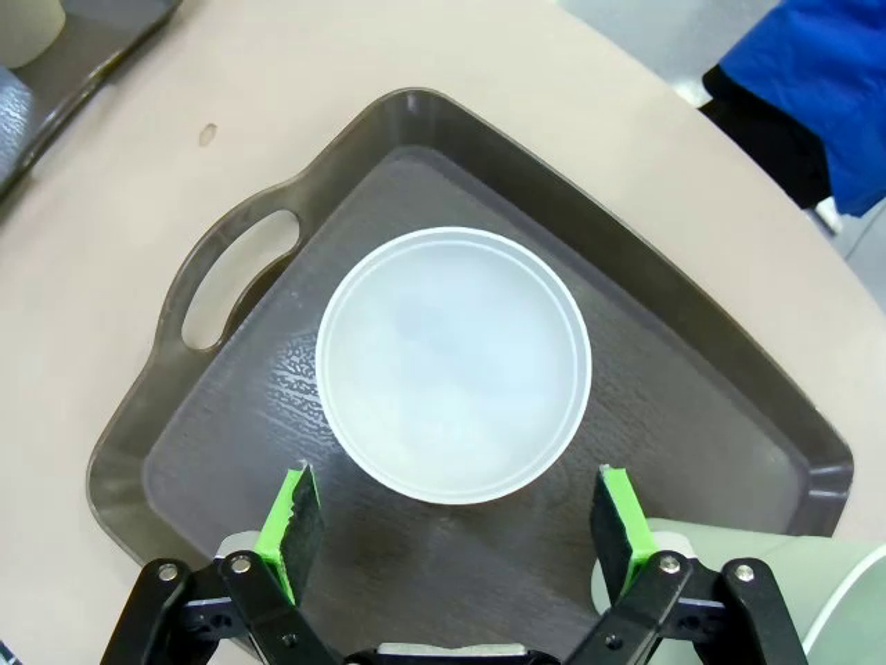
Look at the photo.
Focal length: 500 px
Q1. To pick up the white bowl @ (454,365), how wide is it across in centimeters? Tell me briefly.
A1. Close to 11 centimetres.

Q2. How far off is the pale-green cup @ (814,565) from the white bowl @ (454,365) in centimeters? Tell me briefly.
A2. I'd say 18 centimetres.

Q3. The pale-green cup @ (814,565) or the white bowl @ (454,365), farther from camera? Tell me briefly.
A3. The white bowl is deeper.

